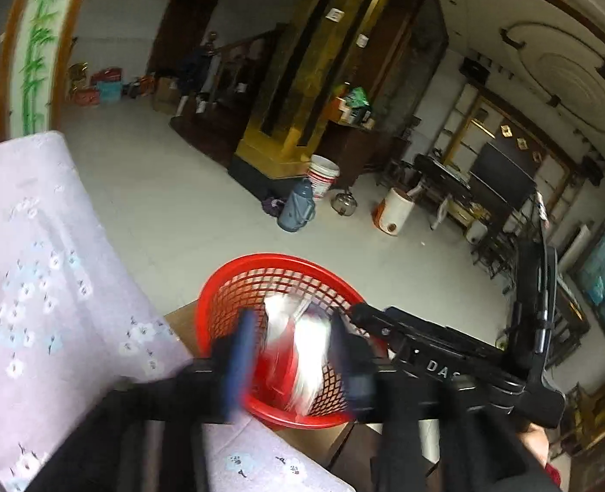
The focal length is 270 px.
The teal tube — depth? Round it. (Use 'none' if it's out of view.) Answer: none
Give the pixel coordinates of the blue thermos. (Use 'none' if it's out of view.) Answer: (296, 209)
